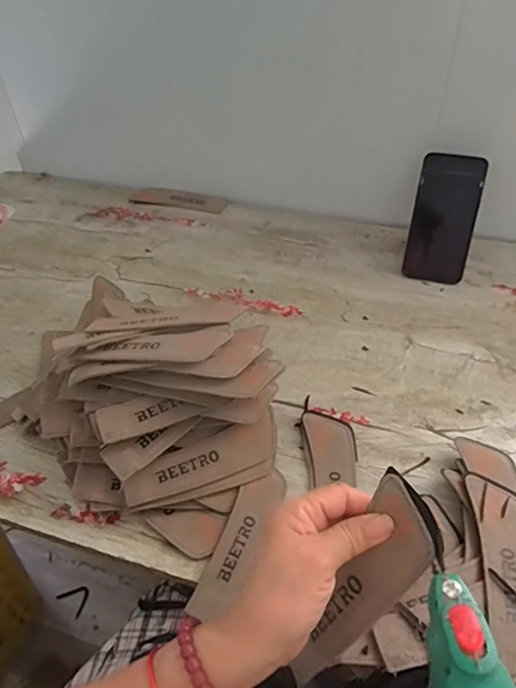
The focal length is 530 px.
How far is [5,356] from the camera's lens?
0.686 meters

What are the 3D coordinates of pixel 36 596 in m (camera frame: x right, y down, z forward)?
(-0.415, 0.472, 0.988)

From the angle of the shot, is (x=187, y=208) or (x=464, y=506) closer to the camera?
(x=464, y=506)

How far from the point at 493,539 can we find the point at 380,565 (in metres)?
0.192

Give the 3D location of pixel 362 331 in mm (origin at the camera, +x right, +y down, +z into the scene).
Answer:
(136, -16, 689)

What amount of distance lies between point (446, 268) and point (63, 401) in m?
0.540

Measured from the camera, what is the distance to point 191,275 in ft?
2.559

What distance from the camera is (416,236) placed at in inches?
29.49

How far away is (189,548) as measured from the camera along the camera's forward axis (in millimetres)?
497

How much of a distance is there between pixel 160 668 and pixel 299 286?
1.779 ft

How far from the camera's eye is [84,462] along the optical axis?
0.519 m

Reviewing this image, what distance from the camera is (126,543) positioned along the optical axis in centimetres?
50.3

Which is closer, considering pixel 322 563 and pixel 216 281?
pixel 322 563

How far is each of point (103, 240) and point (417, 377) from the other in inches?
21.11

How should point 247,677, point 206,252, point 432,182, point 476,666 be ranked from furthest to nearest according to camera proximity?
point 206,252 > point 432,182 > point 247,677 > point 476,666

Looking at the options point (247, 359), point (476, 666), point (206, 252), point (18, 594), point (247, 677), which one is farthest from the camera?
point (18, 594)

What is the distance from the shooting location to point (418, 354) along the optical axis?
661 millimetres

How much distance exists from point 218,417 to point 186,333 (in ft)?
0.287

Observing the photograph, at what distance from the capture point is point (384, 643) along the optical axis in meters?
0.405

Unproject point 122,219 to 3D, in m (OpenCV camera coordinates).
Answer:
(-0.231, -0.213, 0.902)

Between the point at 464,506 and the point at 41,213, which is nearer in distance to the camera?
the point at 464,506

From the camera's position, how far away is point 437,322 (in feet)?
2.291

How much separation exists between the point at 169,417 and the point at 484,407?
0.356 m
